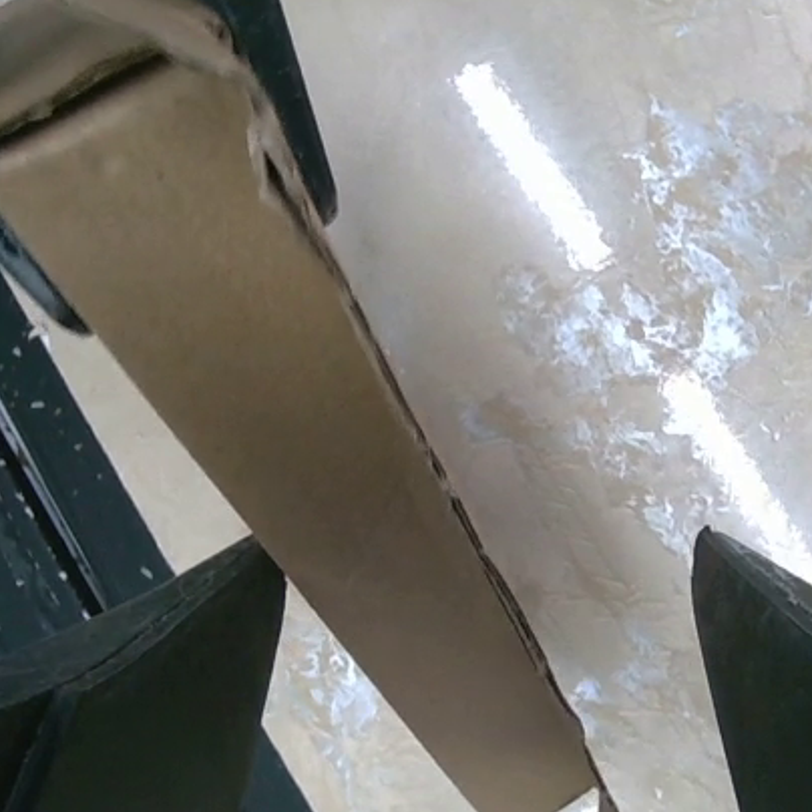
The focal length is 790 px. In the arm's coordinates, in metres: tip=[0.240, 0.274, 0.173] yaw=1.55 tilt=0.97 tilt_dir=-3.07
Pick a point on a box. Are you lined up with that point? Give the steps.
Box: at (123, 139)
Spot straight below the gripper: (487, 547)
Offset right in the picture ≈ -0.028 m
Offset up in the picture ≈ 0.046 m
Picture right, in the arm's axes = (cos(yaw), sin(yaw)) = (cos(1.55), sin(1.55)) = (0.021, 1.000)
Picture up, in the arm's axes = (-sin(yaw), cos(yaw)) = (-1.000, 0.021)
Move = offset right * picture right + offset up * picture up = -0.028 * (0.021, 1.000) + 0.046 * (-1.000, 0.021) = (-0.047, -0.027) m
New position = tip + move = (0.240, 0.274) + (-0.047, -0.027) = (0.193, 0.247) m
Length of the move = sqrt((-0.047)^2 + (-0.027)^2) = 0.054 m
Lined up (within 0.02 m)? 0.054 >= 0.02, so no
